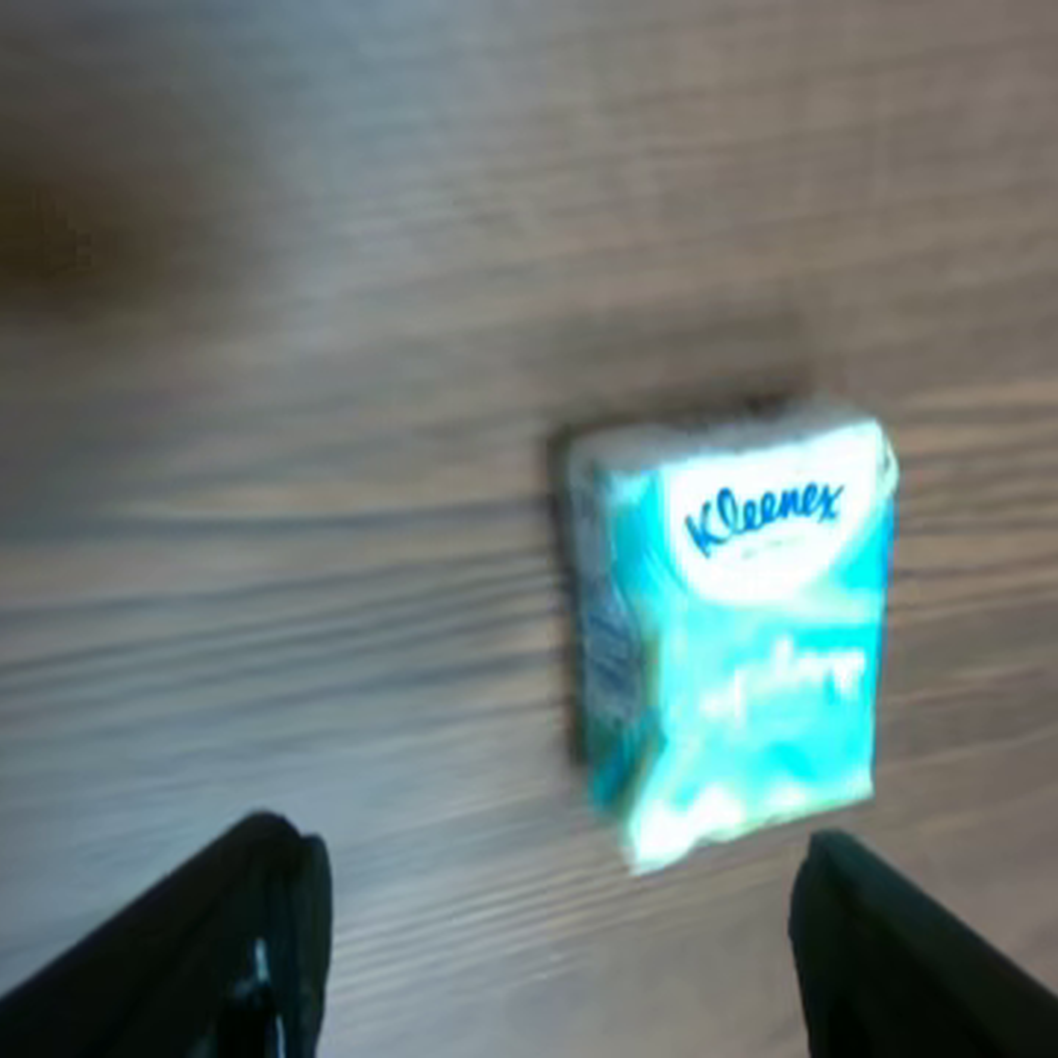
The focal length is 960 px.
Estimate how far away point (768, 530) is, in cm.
15.4
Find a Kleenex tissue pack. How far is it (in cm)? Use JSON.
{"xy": [727, 512], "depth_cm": 15.1}
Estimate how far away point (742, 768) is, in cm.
17.1
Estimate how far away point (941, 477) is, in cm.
20.1
